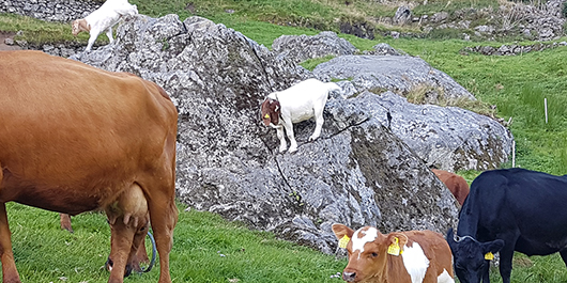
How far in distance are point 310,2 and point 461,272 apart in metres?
36.5

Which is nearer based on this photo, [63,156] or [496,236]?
[63,156]

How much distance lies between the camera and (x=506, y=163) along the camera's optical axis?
60.7 feet

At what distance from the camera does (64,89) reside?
6.43 m

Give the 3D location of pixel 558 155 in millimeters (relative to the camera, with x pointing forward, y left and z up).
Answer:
(19792, -7258, -378)

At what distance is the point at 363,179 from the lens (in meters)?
12.4

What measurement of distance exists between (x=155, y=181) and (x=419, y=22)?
1749 inches

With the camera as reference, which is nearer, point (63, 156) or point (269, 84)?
point (63, 156)

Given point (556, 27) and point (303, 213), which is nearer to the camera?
point (303, 213)

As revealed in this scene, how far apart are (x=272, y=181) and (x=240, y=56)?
284 cm

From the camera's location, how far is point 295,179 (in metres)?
11.8

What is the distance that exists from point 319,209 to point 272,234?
3.14 feet

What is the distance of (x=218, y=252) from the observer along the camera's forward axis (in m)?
9.37

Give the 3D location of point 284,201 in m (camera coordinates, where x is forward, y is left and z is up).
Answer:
(11.52, 0.01, -0.97)

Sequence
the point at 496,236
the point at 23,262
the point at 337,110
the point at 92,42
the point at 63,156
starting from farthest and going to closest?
the point at 92,42 > the point at 337,110 > the point at 496,236 > the point at 23,262 > the point at 63,156

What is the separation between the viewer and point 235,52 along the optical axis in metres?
13.3

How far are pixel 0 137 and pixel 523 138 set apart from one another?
1804cm

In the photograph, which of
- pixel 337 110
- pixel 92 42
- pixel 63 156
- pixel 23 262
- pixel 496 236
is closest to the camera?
pixel 63 156

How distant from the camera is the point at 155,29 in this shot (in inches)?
529

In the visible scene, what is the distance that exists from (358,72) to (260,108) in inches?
396

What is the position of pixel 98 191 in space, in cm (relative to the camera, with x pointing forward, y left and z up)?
(665, 178, -49)

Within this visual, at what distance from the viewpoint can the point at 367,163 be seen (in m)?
12.7

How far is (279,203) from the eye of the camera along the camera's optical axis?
11486mm
